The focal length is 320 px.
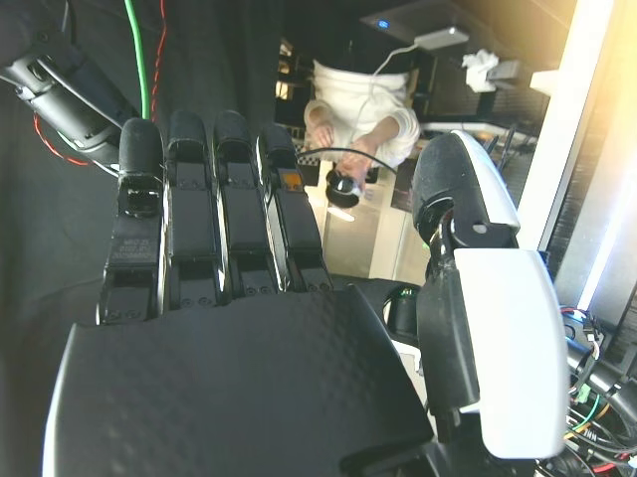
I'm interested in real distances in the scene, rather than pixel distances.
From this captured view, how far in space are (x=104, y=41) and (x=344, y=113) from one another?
1051mm

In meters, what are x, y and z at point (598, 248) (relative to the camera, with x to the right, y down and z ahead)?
(0.296, -0.010, 0.329)

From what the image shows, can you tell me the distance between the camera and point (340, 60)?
4.263ft

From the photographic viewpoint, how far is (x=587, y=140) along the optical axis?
13.13 inches

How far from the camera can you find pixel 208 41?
0.782 m

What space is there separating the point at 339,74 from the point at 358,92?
109 millimetres

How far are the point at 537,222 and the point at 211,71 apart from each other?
32.58 inches

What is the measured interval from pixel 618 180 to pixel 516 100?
1.212 metres

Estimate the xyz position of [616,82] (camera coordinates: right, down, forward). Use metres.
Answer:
(0.304, -0.181, 0.308)

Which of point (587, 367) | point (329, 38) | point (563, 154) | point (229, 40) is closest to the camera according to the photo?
point (587, 367)

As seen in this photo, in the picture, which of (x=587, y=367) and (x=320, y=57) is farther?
(x=320, y=57)

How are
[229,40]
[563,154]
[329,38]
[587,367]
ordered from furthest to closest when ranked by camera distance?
[329,38], [229,40], [563,154], [587,367]

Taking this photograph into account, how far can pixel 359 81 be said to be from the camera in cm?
132.2

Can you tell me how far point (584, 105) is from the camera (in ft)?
1.093

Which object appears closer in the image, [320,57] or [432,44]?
[432,44]

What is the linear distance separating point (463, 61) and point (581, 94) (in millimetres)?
780

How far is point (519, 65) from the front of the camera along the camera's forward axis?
898 millimetres

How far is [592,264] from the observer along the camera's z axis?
33.3cm

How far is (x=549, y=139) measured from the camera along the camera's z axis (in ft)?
1.345

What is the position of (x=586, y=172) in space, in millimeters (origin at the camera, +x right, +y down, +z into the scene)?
(290, -94, 336)

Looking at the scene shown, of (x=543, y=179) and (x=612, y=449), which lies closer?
(x=612, y=449)

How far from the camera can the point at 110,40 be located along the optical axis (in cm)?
51.1

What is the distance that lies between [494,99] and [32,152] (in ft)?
5.098
